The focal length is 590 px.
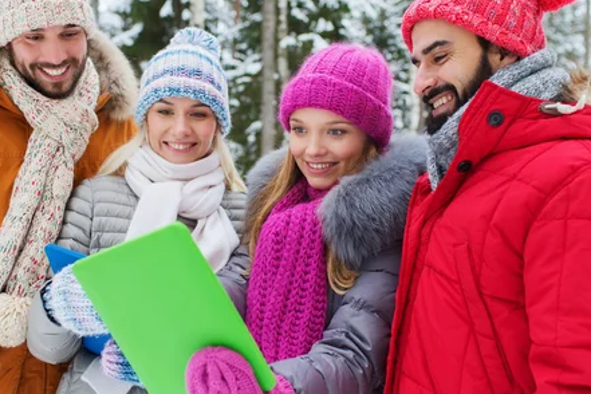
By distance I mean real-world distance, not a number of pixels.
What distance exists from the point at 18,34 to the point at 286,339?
167 centimetres

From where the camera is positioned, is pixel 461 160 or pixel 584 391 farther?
pixel 461 160

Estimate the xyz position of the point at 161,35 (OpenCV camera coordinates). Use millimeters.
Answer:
(-2225, -2679, 9620)

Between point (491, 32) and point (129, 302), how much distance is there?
1.28 m

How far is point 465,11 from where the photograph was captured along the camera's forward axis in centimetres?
178

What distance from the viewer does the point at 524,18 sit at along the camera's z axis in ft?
5.88

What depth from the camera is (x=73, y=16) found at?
2511 millimetres

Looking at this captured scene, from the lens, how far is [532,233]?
1452 millimetres

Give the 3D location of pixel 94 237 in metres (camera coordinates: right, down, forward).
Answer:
(-0.80, 0.16, 2.32)

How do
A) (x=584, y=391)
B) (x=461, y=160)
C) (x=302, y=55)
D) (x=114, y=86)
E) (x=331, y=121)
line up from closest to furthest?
(x=584, y=391) < (x=461, y=160) < (x=331, y=121) < (x=114, y=86) < (x=302, y=55)

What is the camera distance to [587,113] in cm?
158

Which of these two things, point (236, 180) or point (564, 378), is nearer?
point (564, 378)

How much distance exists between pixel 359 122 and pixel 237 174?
81 cm

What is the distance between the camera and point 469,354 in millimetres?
1601

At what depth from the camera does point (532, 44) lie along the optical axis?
181 cm

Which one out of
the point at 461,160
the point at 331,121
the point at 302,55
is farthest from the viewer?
the point at 302,55

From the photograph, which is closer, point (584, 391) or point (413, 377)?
point (584, 391)

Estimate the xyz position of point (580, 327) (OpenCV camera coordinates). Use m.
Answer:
(0.63, 0.29, 1.36)

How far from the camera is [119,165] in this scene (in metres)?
2.56

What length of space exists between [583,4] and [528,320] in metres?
19.7

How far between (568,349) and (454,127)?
0.68m

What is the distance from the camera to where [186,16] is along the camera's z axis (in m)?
9.51

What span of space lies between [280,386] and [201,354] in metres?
0.27
